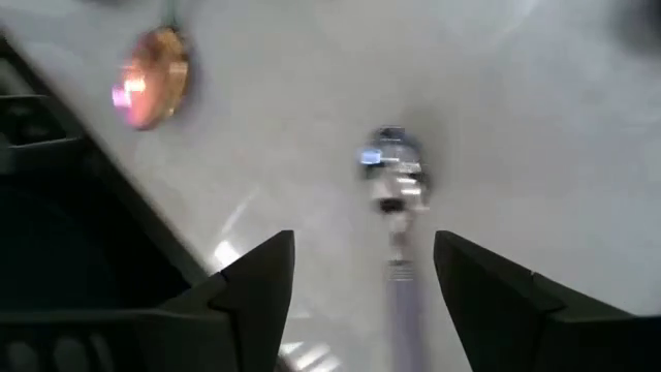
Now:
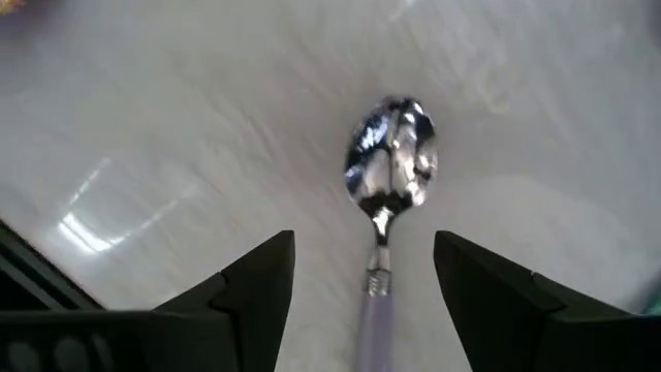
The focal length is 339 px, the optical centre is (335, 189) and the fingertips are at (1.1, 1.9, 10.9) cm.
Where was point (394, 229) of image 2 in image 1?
[411, 230]
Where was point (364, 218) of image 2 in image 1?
[380, 221]
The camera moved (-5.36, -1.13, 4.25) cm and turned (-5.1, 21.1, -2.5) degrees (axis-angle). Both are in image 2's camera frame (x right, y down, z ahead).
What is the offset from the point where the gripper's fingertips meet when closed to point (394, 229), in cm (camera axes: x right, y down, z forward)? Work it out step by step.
Match in image 1: (411, 230)
Lens distortion: small
With the camera's turn undone = (411, 230) rotated by (5.1, -21.1, 2.5) degrees = (283, 199)
Parallax in x = 283 - 394 = -111 px
Pixels from centre = 283 - 335 = -52 px
Depth = (focal length * move right - pixels from centre * move ahead) / parallax = (339 * (-5.36) - (-52) * 4.25) / (-111) = (-1817.04 - (-221)) / (-111) = -1596.04 / (-111) = 14.4 cm
Right of the camera = (x - centre x) * depth / focal length = (394 - 335) * 14.4 / 339 = 2.5 cm
Down from the camera = (y - centre y) * depth / focal length = (229 - 189) * 14.4 / 339 = 1.7 cm
Offset = (right, down, depth) - fingertips = (2.5, 1.7, 14.4) - (1.1, 1.9, 10.9) = (1.4, -0.2, 3.5) cm
Would closing now pinch that exact spot? no
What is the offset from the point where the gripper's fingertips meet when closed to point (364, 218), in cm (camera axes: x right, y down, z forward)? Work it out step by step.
Match in image 1: (380, 221)
Lens distortion: small
With the camera's turn undone = (380, 221) rotated by (5.1, -21.1, 2.5) degrees = (253, 190)
Parallax in x = 253 - 364 = -111 px
Pixels from centre = 253 - 335 = -82 px
Depth = (focal length * move right - pixels from centre * move ahead) / parallax = (339 * (-5.36) - (-82) * 4.25) / (-111) = (-1817.04 - (-348.5)) / (-111) = -1468.54 / (-111) = 13.2 cm
Right of the camera = (x - centre x) * depth / focal length = (364 - 335) * 13.2 / 339 = 1.1 cm
Down from the camera = (y - centre y) * depth / focal length = (218 - 189) * 13.2 / 339 = 1.1 cm
Offset = (right, down, depth) - fingertips = (1.1, 1.1, 13.2) - (1.1, 1.9, 10.9) = (0.0, -0.8, 2.3) cm
Would closing now pinch that exact spot? no
